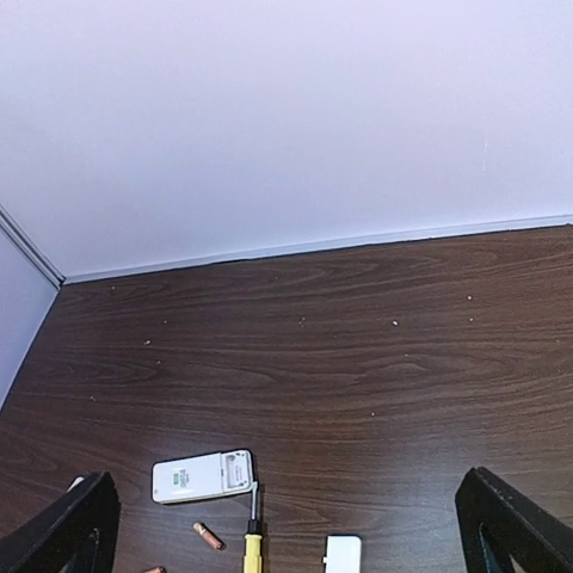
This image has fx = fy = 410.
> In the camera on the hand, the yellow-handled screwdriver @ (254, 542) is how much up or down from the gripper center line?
0.335 m down
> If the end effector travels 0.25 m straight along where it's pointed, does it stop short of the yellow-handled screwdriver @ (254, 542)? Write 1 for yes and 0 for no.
0
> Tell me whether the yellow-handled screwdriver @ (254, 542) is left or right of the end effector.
Left
